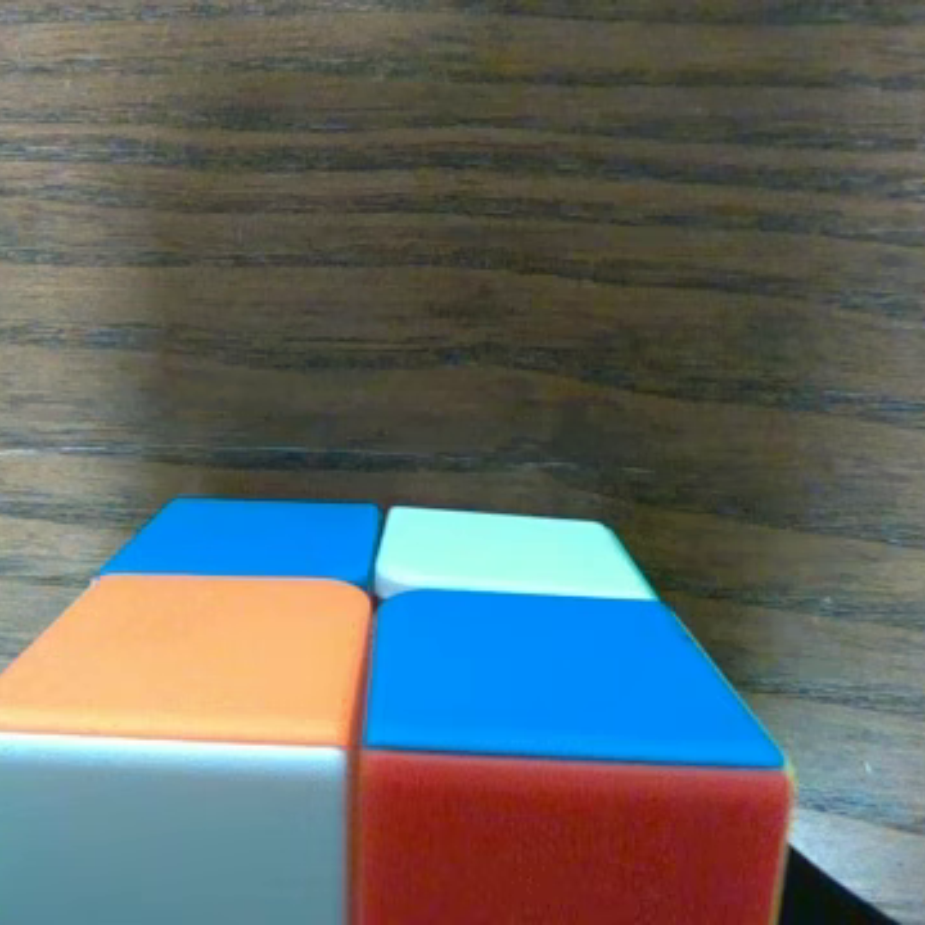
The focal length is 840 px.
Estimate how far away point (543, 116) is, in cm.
8.6
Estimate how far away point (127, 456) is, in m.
0.101
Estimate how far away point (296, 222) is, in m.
0.092
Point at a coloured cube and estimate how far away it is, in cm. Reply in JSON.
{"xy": [453, 551], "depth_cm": 8.3}
